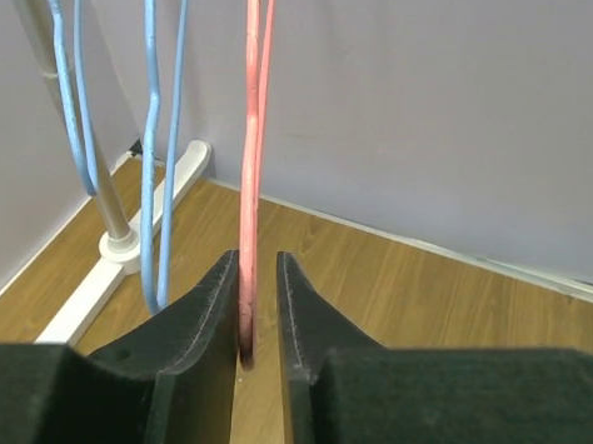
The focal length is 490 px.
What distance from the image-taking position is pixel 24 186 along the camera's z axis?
0.548m

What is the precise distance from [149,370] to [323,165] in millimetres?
558

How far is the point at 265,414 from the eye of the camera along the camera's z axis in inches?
18.08

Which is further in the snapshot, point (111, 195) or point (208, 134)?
point (208, 134)

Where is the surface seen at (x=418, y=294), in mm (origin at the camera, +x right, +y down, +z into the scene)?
(131, 78, 536)

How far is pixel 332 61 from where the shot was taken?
497mm

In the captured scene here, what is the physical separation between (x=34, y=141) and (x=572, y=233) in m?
0.611

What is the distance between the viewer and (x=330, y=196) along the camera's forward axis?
65.2 cm

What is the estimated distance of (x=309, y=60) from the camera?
0.506 meters

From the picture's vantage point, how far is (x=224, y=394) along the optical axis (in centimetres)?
10.4

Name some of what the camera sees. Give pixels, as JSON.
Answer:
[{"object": "pink wire", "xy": [247, 145]}]

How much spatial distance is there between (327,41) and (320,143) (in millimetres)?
135

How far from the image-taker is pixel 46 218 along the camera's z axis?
0.592 m

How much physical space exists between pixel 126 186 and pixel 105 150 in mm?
65

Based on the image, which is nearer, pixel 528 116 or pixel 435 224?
pixel 528 116

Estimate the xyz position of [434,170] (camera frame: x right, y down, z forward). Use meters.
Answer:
(0.155, -0.058, 0.553)

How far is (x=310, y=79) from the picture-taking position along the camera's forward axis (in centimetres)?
52.3

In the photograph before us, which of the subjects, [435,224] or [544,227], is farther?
[435,224]
